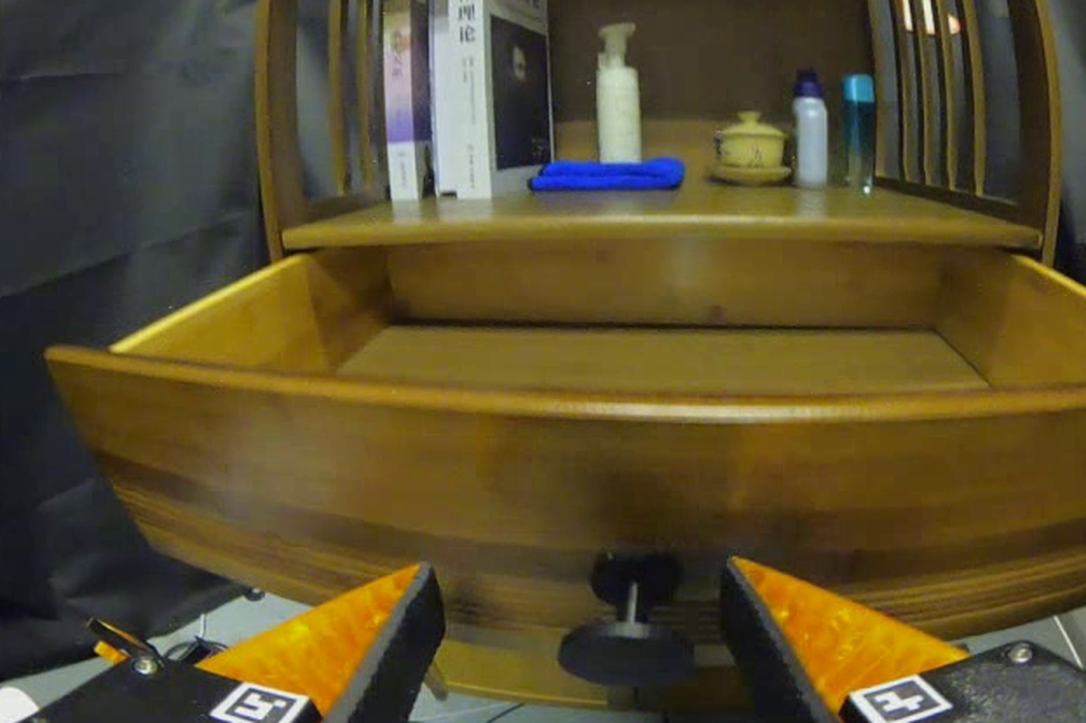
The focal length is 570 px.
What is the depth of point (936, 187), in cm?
42.3
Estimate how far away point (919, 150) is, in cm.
44.6
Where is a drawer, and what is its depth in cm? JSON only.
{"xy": [881, 417], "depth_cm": 13.1}
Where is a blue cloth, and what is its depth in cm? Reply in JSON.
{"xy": [570, 176], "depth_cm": 50.6}
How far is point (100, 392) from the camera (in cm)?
18.1
